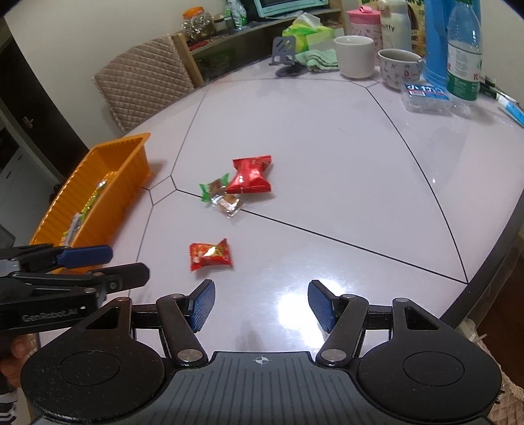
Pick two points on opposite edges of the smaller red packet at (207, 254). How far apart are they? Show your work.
Actual size ~ 4.3 cm
Edge pixels: (190, 257), (229, 251)
Apparent size = sqrt((229 - 190)**2 + (257 - 251)**2) = 39 px
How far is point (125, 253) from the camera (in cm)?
31.2
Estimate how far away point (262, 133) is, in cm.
37.8
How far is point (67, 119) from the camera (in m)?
0.988
